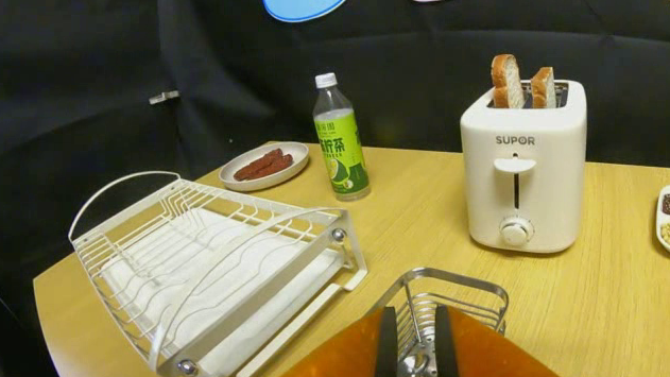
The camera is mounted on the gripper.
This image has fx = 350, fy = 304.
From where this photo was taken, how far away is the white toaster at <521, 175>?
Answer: 26.5 centimeters
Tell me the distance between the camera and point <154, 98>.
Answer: 98.6 centimeters
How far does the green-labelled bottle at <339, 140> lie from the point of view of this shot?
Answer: 47.0 centimeters
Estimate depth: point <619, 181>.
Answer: 36.4 centimeters
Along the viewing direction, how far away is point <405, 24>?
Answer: 57.8 centimeters
